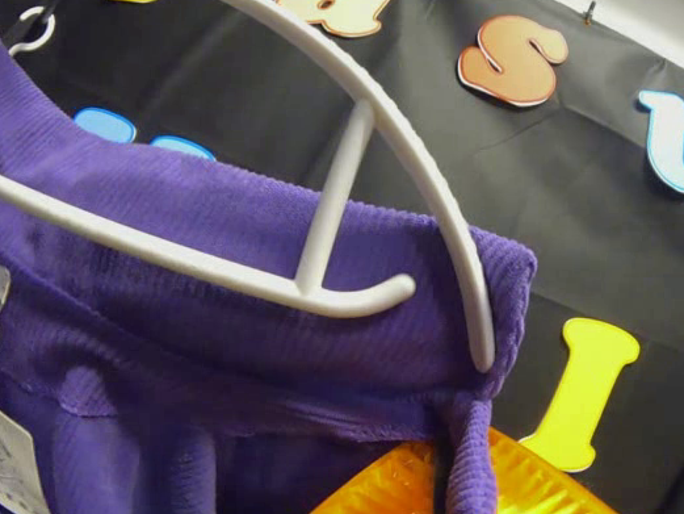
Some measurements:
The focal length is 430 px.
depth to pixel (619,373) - 56 cm
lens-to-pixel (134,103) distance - 63 cm
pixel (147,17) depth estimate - 67 cm
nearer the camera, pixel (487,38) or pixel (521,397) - Pixel (521,397)
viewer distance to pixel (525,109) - 65 cm
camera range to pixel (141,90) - 64 cm
